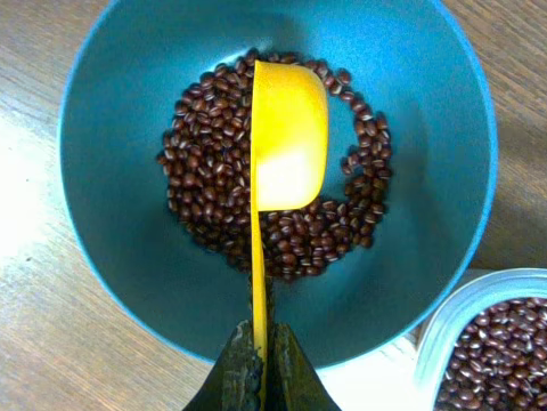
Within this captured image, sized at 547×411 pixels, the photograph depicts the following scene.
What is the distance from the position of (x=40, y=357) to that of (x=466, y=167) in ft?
1.085

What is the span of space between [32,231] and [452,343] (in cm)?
28.7

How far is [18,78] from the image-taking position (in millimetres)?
256

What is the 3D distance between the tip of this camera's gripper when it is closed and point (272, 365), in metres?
0.017

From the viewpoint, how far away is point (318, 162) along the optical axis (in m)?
0.148

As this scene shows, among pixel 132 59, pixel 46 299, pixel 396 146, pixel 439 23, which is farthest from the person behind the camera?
pixel 46 299

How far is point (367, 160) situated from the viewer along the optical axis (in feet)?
0.630

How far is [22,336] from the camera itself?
291mm

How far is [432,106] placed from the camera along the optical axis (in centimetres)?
15.8

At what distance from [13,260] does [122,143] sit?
0.585 feet

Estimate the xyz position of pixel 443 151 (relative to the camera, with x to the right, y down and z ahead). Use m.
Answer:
(0.072, -0.023, 0.157)

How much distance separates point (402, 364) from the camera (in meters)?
0.250

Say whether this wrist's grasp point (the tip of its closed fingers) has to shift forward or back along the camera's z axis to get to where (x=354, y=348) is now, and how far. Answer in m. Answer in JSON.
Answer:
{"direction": "forward", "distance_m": 0.055}

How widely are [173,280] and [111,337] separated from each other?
138mm

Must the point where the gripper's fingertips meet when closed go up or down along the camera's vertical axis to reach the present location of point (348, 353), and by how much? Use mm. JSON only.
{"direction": "down", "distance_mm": 25}

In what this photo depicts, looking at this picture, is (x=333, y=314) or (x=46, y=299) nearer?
(x=333, y=314)

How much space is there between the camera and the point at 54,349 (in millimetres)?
289

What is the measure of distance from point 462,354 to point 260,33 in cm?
19.9

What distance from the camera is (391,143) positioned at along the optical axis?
189 millimetres

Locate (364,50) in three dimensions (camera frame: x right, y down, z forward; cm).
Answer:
(4.3, -7.4, 17.6)

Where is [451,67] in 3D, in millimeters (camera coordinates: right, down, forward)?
(66, -51, 136)

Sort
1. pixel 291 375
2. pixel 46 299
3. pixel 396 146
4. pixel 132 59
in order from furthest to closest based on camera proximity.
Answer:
1. pixel 46 299
2. pixel 396 146
3. pixel 132 59
4. pixel 291 375

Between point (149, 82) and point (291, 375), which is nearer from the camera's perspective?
point (291, 375)

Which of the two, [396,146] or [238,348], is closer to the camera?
[238,348]

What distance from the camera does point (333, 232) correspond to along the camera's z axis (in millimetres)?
199

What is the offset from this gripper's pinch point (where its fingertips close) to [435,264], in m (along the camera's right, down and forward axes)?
(0.067, -0.011, 0.054)
